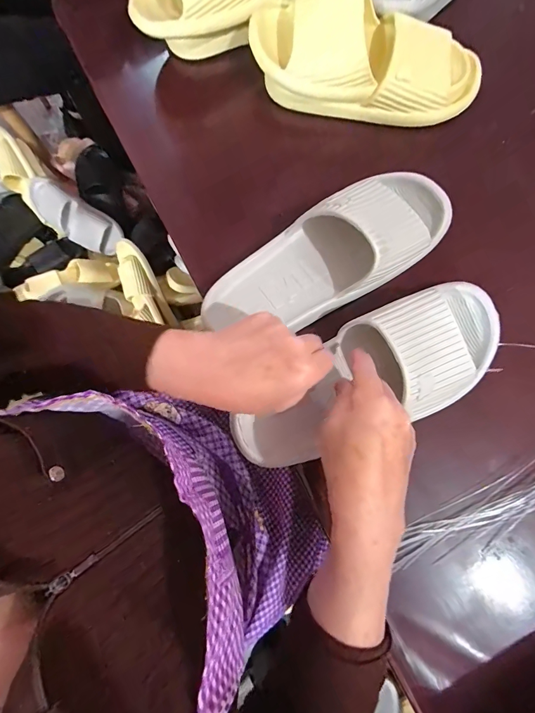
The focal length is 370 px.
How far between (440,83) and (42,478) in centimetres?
54.1

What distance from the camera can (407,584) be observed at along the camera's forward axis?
1.284ft

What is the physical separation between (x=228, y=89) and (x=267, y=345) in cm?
41.2

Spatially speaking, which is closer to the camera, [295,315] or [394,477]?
[394,477]

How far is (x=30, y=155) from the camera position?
1.078 meters

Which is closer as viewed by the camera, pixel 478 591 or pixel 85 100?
pixel 478 591

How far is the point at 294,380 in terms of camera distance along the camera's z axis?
0.278 m

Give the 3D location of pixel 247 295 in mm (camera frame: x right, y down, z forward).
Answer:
(-21, -64, 383)

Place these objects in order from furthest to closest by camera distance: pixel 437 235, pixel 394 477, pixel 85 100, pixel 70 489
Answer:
pixel 85 100
pixel 437 235
pixel 394 477
pixel 70 489

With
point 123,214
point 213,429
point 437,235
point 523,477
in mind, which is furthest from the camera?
point 123,214

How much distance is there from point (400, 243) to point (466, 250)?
0.486 feet

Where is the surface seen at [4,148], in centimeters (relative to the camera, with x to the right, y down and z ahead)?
(-69.0, -54.6, 96.0)

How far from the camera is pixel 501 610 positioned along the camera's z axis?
0.355m

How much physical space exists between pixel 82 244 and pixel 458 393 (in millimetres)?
1006

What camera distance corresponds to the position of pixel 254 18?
41.1cm

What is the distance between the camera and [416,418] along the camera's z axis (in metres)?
0.367

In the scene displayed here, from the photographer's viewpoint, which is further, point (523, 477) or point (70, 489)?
point (523, 477)

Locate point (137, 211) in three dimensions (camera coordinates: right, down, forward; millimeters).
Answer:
(-409, -458, 1157)

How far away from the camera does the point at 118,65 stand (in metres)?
0.507

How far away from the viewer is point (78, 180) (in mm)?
1021

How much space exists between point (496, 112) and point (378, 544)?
52.1 centimetres

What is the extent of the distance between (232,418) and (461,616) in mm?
298

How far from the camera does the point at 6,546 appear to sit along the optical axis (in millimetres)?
172
